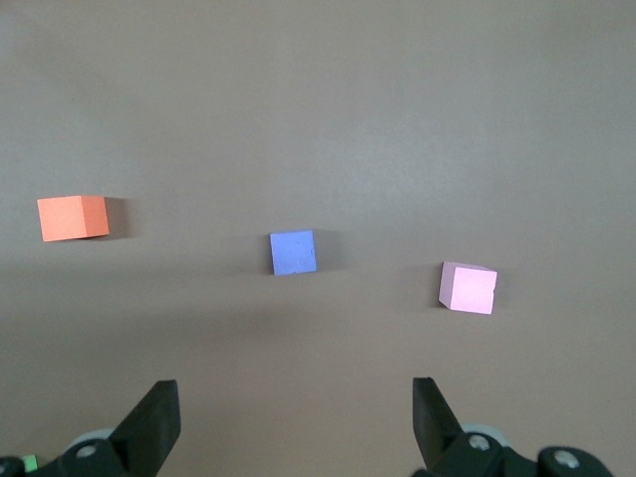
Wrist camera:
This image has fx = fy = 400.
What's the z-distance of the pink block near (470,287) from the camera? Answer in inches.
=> Maybe 22 inches.
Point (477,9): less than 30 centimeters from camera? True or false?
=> false
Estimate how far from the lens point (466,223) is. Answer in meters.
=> About 0.61 meters.
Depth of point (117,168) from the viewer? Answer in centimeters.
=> About 61 centimeters from the camera.
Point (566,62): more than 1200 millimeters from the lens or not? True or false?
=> false
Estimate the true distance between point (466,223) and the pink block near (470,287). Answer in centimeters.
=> I get 11 centimeters.
